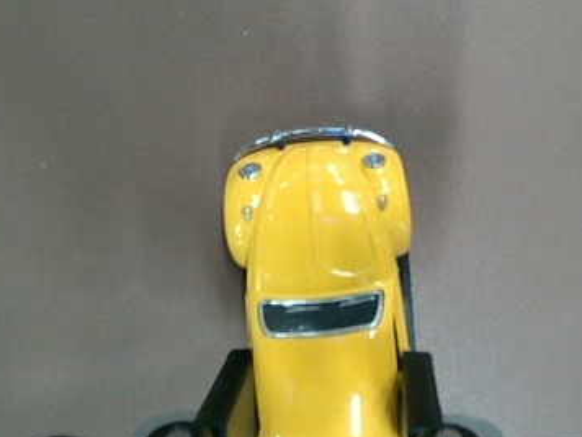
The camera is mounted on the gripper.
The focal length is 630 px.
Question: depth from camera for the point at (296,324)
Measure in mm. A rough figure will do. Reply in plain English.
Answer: The point at (296,324) sits 149 mm from the camera.

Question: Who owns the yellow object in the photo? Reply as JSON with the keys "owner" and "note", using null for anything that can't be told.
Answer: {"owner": null, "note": "The photo does not show who owns it."}

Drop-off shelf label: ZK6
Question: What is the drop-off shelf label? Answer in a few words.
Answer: ZK6

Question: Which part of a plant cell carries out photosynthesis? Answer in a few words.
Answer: The chloroplast

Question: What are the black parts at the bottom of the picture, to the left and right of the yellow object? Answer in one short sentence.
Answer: They look like the fingers of a gripper.

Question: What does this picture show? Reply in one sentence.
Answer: A yellow toy car with a silver front bumper is seen from above on a plain greyish-brown surface, with black gripper fingers on either side of it.

